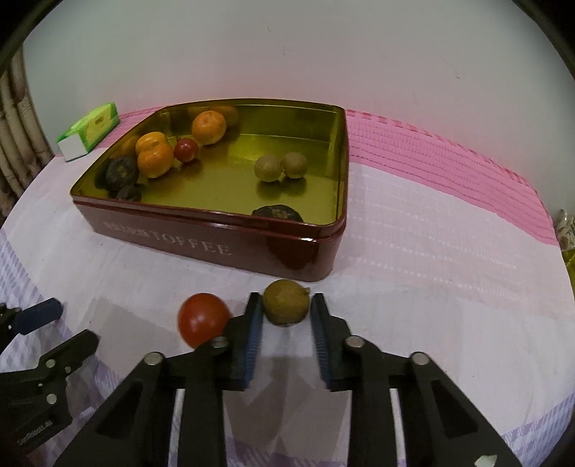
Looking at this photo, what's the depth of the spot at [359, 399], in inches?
2.0 in
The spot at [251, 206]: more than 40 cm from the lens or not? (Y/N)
N
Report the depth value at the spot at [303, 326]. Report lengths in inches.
4.8 in
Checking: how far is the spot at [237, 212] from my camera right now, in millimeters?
174 mm
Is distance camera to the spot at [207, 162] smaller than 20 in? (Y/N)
Y
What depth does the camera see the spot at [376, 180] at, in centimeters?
20.0 cm
